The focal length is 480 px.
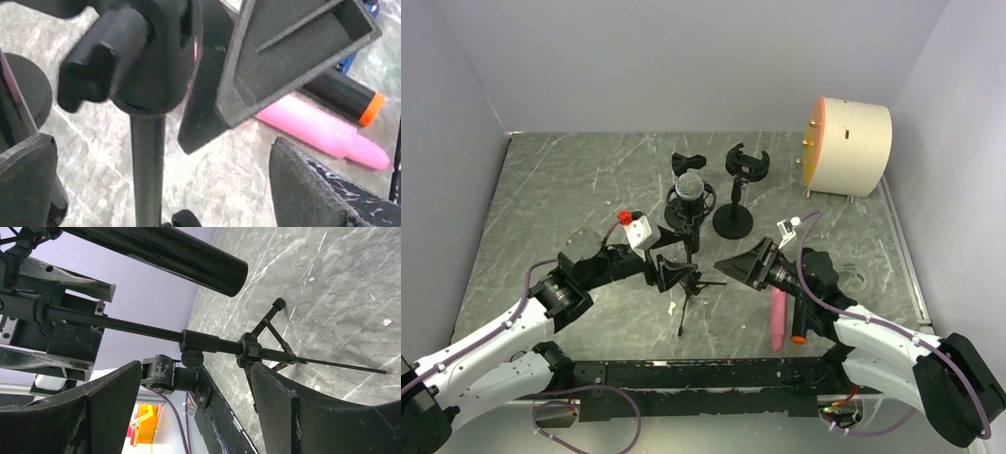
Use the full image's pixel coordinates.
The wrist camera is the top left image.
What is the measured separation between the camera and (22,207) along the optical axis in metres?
0.116

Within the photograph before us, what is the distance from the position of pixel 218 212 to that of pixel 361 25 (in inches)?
9.01

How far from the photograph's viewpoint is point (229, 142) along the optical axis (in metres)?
0.439

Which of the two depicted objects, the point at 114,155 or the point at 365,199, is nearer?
the point at 365,199

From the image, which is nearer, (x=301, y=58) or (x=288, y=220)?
(x=288, y=220)

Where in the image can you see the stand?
(149, 190)

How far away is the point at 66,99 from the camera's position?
0.298 ft

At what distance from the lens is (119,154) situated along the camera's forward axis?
422 mm

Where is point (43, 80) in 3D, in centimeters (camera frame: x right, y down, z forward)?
(-15.3, -3.2, 45.4)

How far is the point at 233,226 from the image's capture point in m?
0.394

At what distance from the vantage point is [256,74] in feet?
0.685

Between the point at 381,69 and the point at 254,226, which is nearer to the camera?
the point at 254,226

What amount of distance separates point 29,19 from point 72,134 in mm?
162

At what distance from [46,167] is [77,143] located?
29.3 centimetres

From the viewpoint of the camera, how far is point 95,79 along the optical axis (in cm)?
8.4

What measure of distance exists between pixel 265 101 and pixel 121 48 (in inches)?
5.10

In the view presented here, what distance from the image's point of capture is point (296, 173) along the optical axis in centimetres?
11.5

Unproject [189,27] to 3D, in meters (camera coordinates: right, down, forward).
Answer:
(-0.002, -0.019, 0.103)
